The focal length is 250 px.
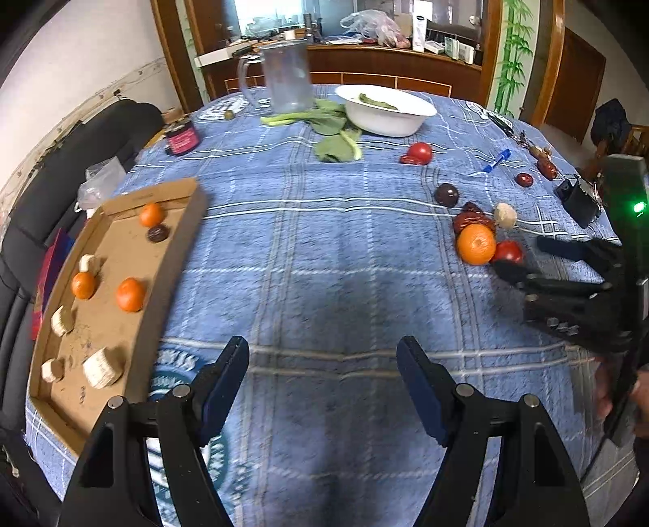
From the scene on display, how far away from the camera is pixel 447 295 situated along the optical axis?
0.602ft

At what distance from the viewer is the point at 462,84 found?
587 millimetres

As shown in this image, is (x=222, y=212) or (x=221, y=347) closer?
(x=221, y=347)

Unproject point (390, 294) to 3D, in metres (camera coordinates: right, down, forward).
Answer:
(0.051, 0.017, 0.187)

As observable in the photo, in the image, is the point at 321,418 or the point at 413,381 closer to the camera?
the point at 413,381

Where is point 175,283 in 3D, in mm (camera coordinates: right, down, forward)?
(-137, 10, 200)

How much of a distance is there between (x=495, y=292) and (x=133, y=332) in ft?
1.08

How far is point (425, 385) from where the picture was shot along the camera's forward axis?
0.07 m

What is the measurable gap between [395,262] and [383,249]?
16mm

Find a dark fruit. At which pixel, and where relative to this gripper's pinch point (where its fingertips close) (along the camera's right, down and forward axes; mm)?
(157,234), offset (-182, -76, 97)

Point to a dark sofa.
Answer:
(61, 170)

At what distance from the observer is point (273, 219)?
9.42 inches

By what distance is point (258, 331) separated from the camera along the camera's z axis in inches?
6.97

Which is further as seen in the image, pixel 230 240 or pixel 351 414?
pixel 230 240

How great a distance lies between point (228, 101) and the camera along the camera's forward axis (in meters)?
0.46

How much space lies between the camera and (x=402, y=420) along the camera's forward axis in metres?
0.14

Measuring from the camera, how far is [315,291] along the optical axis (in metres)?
0.19

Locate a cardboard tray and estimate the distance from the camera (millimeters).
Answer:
(178, 251), 204 millimeters

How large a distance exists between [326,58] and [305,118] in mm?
603

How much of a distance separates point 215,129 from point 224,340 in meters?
0.41
